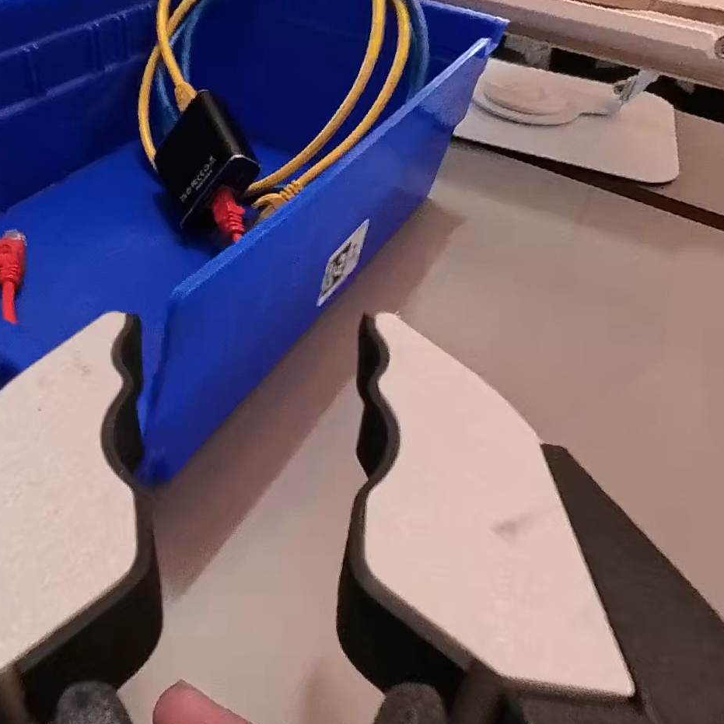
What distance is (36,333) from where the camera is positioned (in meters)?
0.26

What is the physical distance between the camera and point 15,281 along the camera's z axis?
0.906ft

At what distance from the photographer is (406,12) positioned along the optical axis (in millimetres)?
321

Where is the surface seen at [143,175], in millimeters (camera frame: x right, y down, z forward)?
(-137, -115, 367)

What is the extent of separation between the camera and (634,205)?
442 mm

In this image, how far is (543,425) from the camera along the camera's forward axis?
28.9 cm

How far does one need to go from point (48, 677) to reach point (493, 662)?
0.150 ft

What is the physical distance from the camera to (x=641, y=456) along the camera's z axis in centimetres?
28.7

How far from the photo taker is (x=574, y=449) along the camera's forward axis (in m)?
0.28

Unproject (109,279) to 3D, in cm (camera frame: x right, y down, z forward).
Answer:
(-12.9, -4.2, 29.9)

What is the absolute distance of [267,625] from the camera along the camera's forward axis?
0.20m

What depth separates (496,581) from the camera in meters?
0.08

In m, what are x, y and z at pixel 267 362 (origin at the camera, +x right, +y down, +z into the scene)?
(-0.040, 0.000, 0.252)
